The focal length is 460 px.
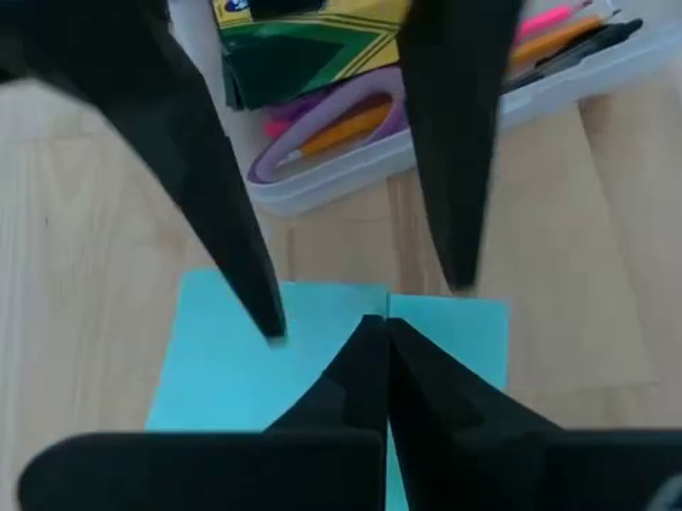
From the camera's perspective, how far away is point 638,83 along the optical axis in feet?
0.71

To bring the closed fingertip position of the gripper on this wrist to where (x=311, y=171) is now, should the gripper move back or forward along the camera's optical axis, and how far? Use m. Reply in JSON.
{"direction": "forward", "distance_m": 0.065}

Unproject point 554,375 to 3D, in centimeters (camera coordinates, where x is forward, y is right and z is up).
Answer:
(17.6, 8.3, -4.7)

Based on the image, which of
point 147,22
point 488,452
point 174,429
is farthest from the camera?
point 174,429

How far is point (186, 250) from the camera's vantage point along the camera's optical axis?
0.21 meters

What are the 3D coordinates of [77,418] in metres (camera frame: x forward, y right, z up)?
(0.188, -0.109, -0.067)

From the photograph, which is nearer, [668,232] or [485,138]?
[485,138]

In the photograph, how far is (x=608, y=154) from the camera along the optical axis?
0.20m

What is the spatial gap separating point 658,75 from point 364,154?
15.6cm

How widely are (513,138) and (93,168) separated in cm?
20.4

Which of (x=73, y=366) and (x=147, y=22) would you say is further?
(x=73, y=366)

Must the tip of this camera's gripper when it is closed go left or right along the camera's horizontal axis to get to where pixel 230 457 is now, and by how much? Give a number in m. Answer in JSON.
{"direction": "left", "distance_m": 0.020}

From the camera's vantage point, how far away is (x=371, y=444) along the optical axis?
0.04 meters

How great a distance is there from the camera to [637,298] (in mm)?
183

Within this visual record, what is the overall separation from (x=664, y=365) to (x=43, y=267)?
10.55 inches

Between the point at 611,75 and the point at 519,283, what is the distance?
0.330 ft

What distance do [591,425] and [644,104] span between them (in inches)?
5.86

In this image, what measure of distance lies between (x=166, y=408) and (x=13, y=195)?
0.17 meters

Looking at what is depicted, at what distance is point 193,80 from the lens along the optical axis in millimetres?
92

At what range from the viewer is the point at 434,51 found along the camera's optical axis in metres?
0.09

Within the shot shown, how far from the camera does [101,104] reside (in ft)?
0.28

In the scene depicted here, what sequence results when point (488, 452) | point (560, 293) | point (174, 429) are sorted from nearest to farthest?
point (488, 452) → point (174, 429) → point (560, 293)

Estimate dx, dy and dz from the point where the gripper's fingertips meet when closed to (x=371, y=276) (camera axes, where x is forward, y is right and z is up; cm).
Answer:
(8.7, 0.2, 1.1)

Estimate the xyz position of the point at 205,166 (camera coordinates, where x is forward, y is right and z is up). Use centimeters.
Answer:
(9.1, -2.7, 1.7)

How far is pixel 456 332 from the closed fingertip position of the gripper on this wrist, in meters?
0.03

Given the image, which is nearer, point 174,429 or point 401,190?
point 174,429

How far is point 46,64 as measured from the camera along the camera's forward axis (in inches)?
3.07
